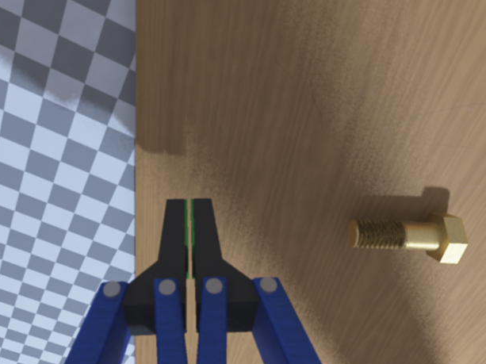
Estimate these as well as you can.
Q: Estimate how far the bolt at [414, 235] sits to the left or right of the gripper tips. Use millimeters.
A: right 91 millimeters
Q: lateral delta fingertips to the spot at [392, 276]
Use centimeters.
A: right 10.0 centimeters
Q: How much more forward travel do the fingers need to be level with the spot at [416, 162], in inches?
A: 0.7 inches
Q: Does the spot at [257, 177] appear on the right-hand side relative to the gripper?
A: yes
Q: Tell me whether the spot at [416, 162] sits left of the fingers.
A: no
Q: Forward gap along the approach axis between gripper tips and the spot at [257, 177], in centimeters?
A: 2.4 centimeters
